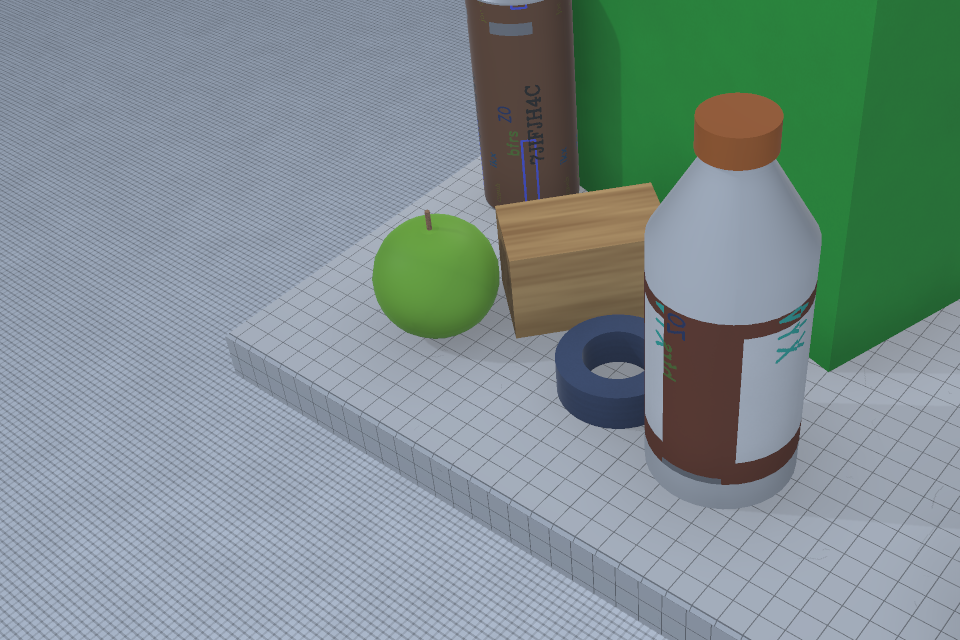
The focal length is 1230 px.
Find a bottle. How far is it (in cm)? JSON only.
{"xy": [728, 313], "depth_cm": 43.9}
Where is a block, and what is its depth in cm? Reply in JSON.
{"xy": [574, 257], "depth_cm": 57.2}
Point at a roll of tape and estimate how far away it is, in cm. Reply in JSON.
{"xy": [594, 390], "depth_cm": 53.9}
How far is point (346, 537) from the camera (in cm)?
140.7
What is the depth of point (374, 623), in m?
1.313
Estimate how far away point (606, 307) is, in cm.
59.4
